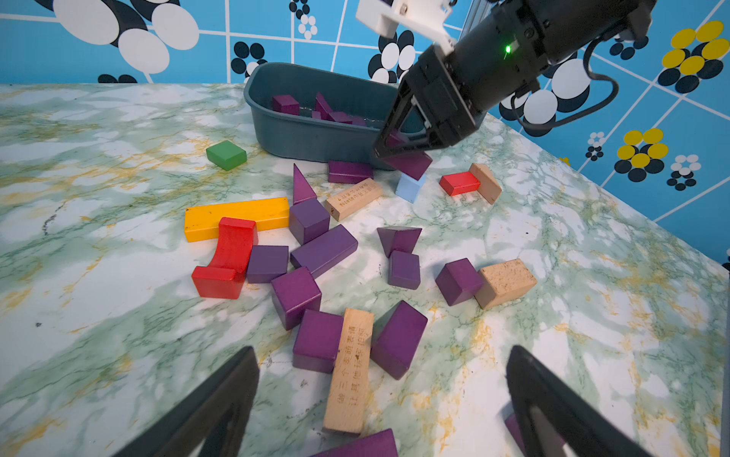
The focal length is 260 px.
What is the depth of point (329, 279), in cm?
24.3
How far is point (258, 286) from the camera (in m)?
0.22
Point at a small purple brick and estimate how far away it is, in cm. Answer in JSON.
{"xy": [320, 329], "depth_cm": 18.3}
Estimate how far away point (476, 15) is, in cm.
69.8
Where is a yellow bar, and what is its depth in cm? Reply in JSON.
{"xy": [267, 211], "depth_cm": 26.1}
